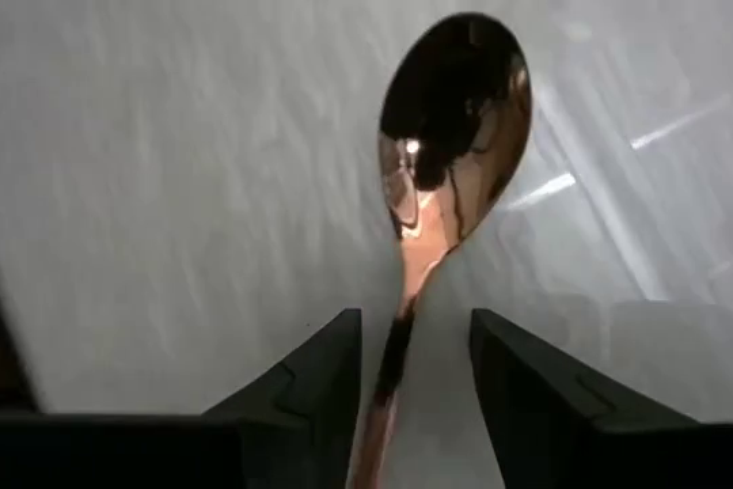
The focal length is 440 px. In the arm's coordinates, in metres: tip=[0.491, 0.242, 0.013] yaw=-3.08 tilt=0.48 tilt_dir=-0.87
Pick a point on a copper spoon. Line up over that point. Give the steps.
Copper spoon: pixel (445, 151)
Where the gripper would land: (419, 321)
Offset right in the picture ≈ 0.008 m
Offset up in the picture ≈ 0.041 m
Picture right, in the arm's axes = (cos(yaw), sin(yaw)) = (cos(-3.08), sin(-3.08)) = (-0.998, -0.062)
Picture up, in the arm's axes = (-sin(yaw), cos(yaw)) = (0.062, -0.998)
Move = offset right × picture right + offset up × picture up = 0.008 × (-0.998, -0.062) + 0.041 × (0.062, -0.998) = (-0.005, -0.041) m
Target = tip + move = (0.491, 0.242) + (-0.005, -0.041) = (0.486, 0.201) m
Distance to move = √((-0.005)² + (-0.041)²) = 0.041 m
Lined up before the move (within 0.02 m)? 0.041 ≥ 0.02, so no
